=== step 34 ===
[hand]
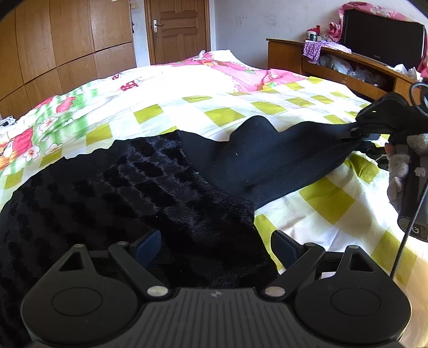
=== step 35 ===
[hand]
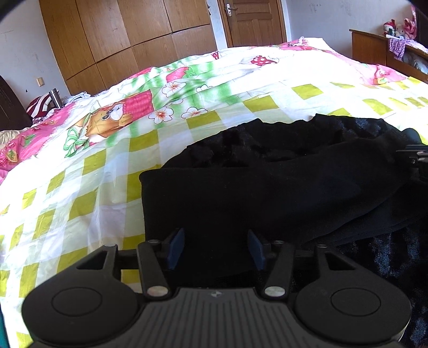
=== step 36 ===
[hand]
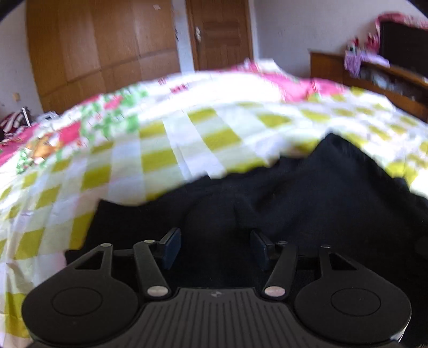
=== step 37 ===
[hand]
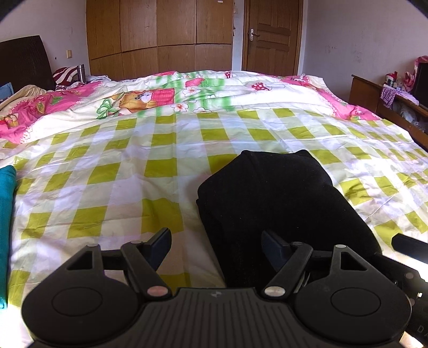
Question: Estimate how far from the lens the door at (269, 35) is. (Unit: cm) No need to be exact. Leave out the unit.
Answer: 214

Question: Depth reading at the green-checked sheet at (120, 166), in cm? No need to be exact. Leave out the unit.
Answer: 32

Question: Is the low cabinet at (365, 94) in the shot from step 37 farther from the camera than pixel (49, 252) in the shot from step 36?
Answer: yep

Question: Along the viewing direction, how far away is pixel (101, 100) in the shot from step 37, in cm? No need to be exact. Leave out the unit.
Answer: 55

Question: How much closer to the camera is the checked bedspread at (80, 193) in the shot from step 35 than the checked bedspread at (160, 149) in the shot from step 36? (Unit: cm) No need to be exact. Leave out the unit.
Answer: 6

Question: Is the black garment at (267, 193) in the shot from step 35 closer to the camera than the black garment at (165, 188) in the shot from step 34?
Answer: yep

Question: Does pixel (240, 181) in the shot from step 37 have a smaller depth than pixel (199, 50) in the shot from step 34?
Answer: yep

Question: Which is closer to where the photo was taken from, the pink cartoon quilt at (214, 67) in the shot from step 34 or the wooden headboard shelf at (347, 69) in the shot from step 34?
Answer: pink cartoon quilt

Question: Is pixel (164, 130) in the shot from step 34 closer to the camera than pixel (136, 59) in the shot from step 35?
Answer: yep

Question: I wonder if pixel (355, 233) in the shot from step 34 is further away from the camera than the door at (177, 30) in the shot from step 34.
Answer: nope

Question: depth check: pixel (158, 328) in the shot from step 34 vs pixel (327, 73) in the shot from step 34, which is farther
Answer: pixel (327, 73) in the shot from step 34

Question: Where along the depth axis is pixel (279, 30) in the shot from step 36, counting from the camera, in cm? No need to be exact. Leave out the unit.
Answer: 182

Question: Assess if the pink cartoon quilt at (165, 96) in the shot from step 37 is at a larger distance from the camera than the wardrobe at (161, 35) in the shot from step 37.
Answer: nope

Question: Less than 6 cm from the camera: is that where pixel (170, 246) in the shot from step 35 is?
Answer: nope

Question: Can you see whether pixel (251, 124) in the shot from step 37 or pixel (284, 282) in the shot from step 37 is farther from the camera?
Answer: pixel (251, 124) in the shot from step 37

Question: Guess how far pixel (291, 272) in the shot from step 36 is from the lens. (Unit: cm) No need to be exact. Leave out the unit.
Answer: 7

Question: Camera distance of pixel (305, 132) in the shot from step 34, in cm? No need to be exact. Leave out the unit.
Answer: 26

